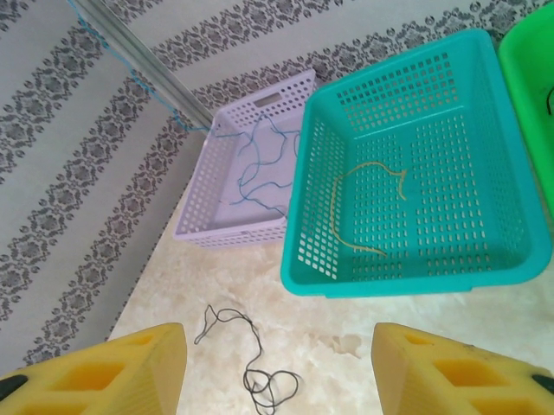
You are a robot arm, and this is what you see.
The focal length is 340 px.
> Quick check: width of the teal basket at (x=428, y=112)?
a. 0.262 metres
b. 0.147 metres
a
> Determine the distance from the teal basket at (x=428, y=112) to the bright green perforated plastic basket at (x=525, y=52).
a. 0.068 metres
b. 0.033 metres
c. 0.141 metres
d. 0.016 metres
c
> Looking at this photo, what's the depth of the bright green perforated plastic basket at (x=525, y=52)?
a. 0.293 metres
b. 0.207 metres
c. 0.414 metres
d. 0.147 metres
c
